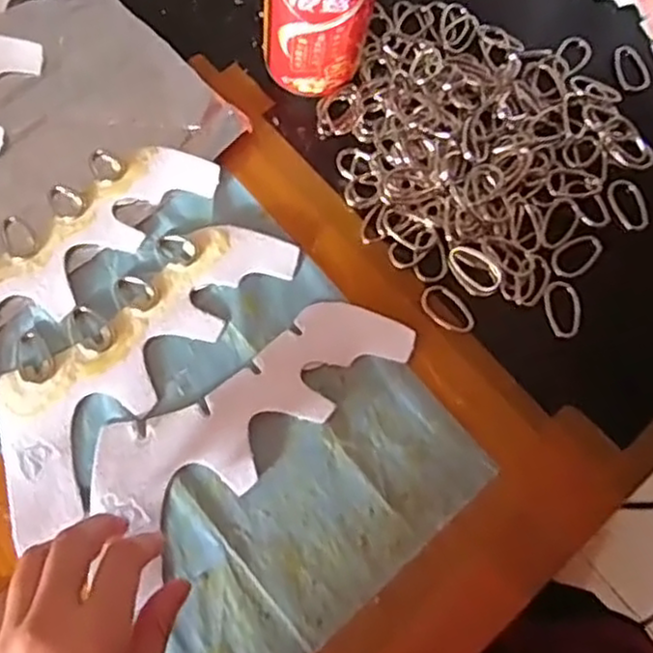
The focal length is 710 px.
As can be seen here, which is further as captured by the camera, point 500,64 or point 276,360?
point 500,64

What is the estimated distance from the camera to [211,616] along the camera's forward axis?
15.11 inches

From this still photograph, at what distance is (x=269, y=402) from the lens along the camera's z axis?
0.40m

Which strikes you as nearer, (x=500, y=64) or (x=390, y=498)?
(x=390, y=498)

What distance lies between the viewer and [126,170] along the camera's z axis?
427 millimetres

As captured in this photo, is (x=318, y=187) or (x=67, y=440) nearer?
(x=67, y=440)

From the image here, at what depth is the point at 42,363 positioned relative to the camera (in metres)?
0.40

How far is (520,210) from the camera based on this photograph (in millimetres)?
447

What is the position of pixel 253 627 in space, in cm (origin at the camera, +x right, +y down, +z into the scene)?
(-3.9, 15.3, 38.4)

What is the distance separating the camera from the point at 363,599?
0.39m

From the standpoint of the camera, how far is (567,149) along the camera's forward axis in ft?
1.51

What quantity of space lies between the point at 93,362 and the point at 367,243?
177mm

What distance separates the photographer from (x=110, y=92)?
445mm

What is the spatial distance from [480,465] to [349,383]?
8.4 centimetres

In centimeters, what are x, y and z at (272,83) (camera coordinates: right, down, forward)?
(-3.5, -16.1, 45.7)

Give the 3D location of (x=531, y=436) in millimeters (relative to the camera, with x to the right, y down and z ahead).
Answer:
(113, 59, 420)

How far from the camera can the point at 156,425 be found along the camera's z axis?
398 millimetres

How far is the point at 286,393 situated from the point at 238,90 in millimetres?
200

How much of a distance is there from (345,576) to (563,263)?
22.2 cm

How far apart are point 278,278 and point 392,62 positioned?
166 mm

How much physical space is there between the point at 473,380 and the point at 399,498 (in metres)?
0.08
